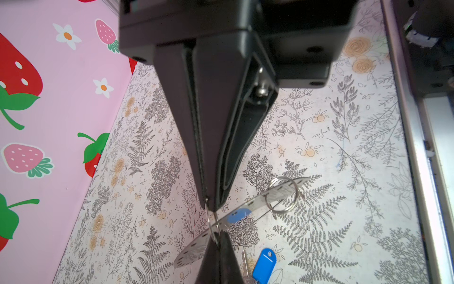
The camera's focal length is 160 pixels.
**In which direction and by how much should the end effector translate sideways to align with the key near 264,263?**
0.065 meters to the right, roughly.

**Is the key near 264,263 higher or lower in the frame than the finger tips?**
The key near 264,263 is lower in the frame.

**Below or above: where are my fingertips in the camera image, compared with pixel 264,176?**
The fingertips appear below pixel 264,176 in the camera image.

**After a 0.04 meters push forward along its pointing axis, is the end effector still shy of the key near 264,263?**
Yes.

